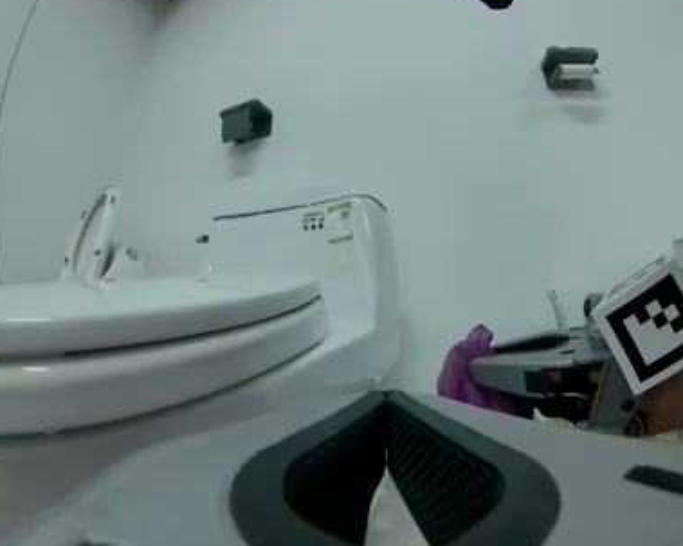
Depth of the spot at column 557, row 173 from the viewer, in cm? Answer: About 58.7 cm.
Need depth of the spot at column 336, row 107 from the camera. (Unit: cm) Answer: Depth: 84.0 cm.
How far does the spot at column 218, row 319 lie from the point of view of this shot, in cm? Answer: It's roughly 15.9 cm from the lens.
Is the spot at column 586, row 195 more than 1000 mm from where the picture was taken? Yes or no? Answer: No.
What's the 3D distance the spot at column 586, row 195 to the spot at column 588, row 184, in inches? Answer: Close to 1.4 in.
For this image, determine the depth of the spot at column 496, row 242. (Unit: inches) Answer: The spot at column 496, row 242 sits about 25.7 in away.
